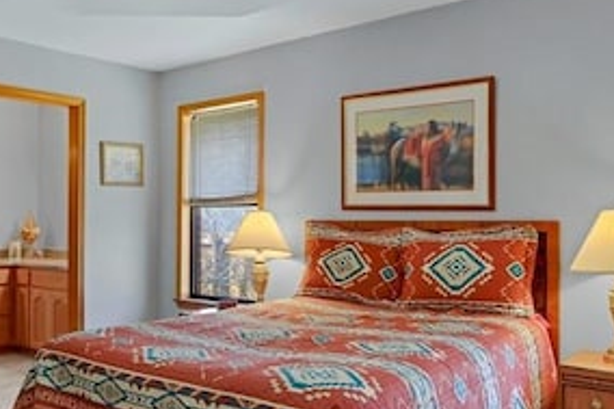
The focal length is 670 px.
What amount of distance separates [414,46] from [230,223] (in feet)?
6.17

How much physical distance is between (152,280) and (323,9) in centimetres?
261

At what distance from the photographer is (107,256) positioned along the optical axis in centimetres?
494

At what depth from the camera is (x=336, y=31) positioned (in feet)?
14.4

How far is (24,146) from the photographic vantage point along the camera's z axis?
20.6ft

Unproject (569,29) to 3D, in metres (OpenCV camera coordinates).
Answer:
(1.30, -0.88, 3.54)

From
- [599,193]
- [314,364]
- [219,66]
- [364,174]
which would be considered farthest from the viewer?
[219,66]

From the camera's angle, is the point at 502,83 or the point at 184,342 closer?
the point at 184,342

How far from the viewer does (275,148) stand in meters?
4.65

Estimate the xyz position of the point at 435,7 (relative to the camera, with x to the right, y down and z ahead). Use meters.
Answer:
(0.72, -1.12, 3.96)

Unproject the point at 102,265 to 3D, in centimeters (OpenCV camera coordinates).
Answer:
(-155, 46, 491)

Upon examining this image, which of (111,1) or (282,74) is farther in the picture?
(282,74)

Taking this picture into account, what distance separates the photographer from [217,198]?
5.05 m

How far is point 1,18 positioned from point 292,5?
1732 millimetres

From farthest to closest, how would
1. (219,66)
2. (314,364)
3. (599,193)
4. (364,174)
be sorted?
1. (219,66)
2. (364,174)
3. (599,193)
4. (314,364)

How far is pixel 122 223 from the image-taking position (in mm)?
5074

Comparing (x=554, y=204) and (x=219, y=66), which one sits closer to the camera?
(x=554, y=204)

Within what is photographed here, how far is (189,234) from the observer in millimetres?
5228

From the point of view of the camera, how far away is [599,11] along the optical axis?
3.46 m

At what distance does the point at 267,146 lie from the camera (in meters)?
4.70

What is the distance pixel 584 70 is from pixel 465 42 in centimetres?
66

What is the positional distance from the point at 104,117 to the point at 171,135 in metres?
0.57

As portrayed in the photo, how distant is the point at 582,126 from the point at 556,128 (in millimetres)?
123
